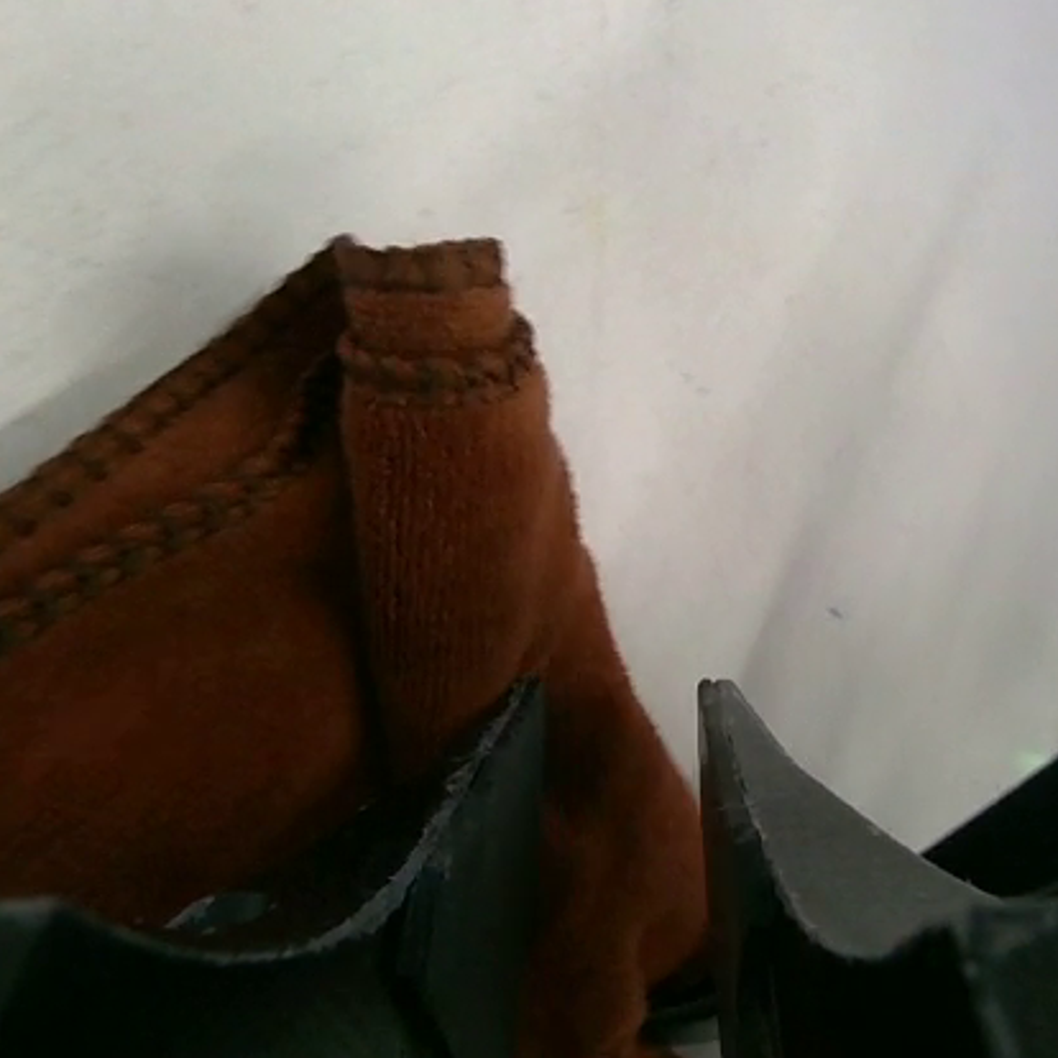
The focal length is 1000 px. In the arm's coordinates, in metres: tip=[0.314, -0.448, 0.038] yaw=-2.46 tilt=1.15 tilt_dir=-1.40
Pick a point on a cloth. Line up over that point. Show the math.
Cloth: at (152, 673)
Going straight down, the gripper lands at: (587, 688)
Offset right in the image ≈ -0.061 m
Offset up in the image ≈ 0.004 m
Image right, in the arm's axes = (cos(yaw), sin(yaw)) = (cos(-2.46), sin(-2.46)) = (-0.777, -0.630)
Image up, in the arm's axes = (-sin(yaw), cos(yaw)) = (0.630, -0.777)
Move = offset right · image right + offset up · image up = -0.061 · (-0.777, -0.630) + 0.004 · (0.630, -0.777) = (0.050, 0.035) m
Target = tip + move = (0.314, -0.448) + (0.050, 0.035) = (0.364, -0.413) m
Length of the move = √(0.050² + 0.035²) = 0.061 m
Lined up before moving (within 0.02 m)? 0.061 ≥ 0.02, so no
